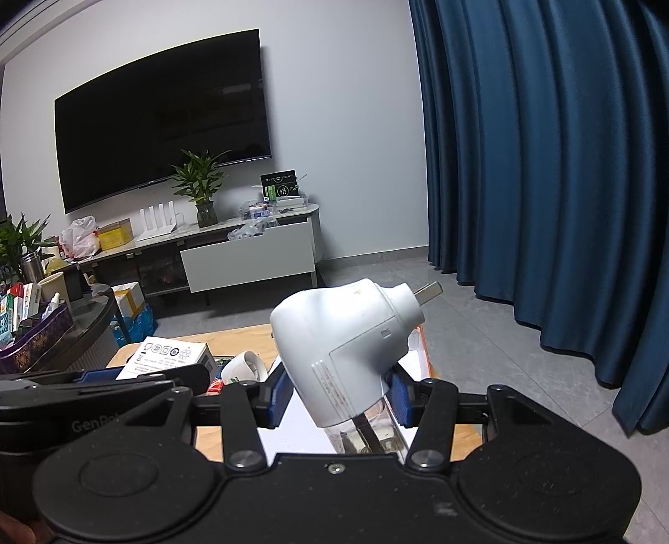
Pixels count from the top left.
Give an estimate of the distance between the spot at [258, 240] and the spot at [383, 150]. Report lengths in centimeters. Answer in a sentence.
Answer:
The actual distance between the spot at [258, 240] and the spot at [383, 150] is close to 94.0 cm.
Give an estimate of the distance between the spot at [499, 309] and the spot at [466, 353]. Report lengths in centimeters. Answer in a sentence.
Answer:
The actual distance between the spot at [499, 309] and the spot at [466, 353] is close to 39.4 cm.
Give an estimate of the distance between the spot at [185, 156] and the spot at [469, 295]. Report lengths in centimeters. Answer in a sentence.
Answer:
The actual distance between the spot at [185, 156] and the spot at [469, 295] is close to 168.3 cm.
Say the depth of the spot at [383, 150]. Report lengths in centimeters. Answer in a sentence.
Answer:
Measured from the camera, the spot at [383, 150] is 169.3 cm away.
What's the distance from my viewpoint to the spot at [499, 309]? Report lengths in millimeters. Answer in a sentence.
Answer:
The camera is separated from the spot at [499, 309] by 1304 mm.
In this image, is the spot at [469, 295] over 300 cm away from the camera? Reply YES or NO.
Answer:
NO
